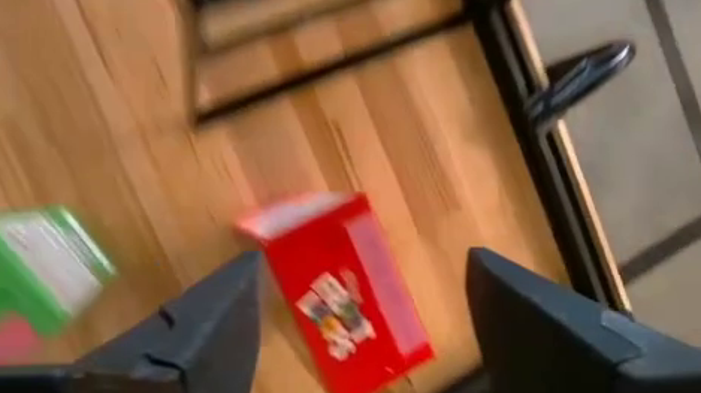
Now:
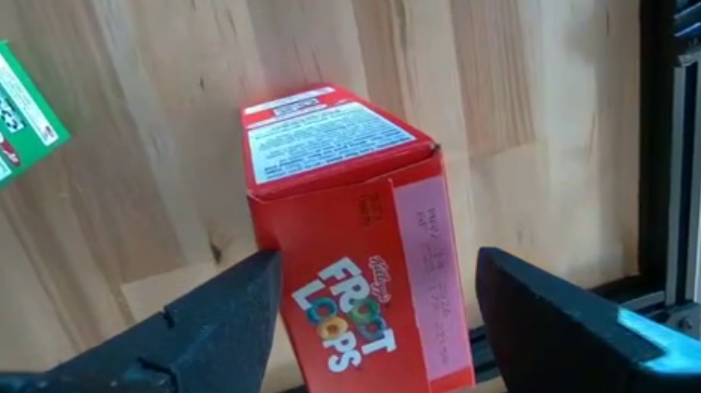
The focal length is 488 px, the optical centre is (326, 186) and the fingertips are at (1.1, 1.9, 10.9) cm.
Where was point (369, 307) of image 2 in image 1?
[350, 307]
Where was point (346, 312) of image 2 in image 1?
[336, 313]
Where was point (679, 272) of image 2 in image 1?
[604, 288]
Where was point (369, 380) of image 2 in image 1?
[361, 360]
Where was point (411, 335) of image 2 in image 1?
[382, 323]
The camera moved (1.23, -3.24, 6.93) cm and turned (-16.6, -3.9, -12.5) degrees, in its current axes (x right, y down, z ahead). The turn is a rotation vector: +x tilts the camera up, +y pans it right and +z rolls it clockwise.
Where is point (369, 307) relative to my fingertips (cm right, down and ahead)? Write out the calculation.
In image 1: (350, 307)
Lens distortion: small
With the camera's turn undone = (350, 307) rotated by (16.6, 3.9, 12.5) degrees = (371, 170)
Parallax in y = 170 - 307 = -137 px
Pixels from centre = 170 - 186 = -16 px
Depth = (focal length * move down - pixels from centre * move ahead) / parallax = (488 * (-3.24) - (-16) * 6.93) / (-137) = (-1581.12 - (-110.88)) / (-137) = -1470.24 / (-137) = 10.7 cm
Right of the camera = (x - centre x) * depth / focal length = (369 - 326) * 10.7 / 488 = 0.9 cm
Down from the camera = (y - centre y) * depth / focal length = (307 - 186) * 10.7 / 488 = 2.7 cm
Offset = (right, down, depth) - fingertips = (0.9, 2.7, 10.7) - (1.1, 1.9, 10.9) = (-0.2, 0.8, -0.2) cm
Would the fingertips close on that exact spot? yes
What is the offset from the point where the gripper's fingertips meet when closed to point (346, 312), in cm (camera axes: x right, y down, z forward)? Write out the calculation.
In image 1: (336, 313)
Lens distortion: small
With the camera's turn undone = (336, 313) rotated by (16.6, 3.9, 12.5) degrees = (357, 173)
Parallax in y = 173 - 312 = -139 px
Pixels from centre = 173 - 186 = -13 px
Depth = (focal length * move down - pixels from centre * move ahead) / parallax = (488 * (-3.24) - (-13) * 6.93) / (-139) = (-1581.12 - (-90.09)) / (-139) = -1491.03 / (-139) = 10.7 cm
Right of the camera = (x - centre x) * depth / focal length = (346 - 326) * 10.7 / 488 = 0.4 cm
Down from the camera = (y - centre y) * depth / focal length = (312 - 186) * 10.7 / 488 = 2.8 cm
Offset = (right, down, depth) - fingertips = (0.4, 2.8, 10.7) - (1.1, 1.9, 10.9) = (-0.7, 0.9, -0.2) cm
Would the fingertips close on that exact spot? yes
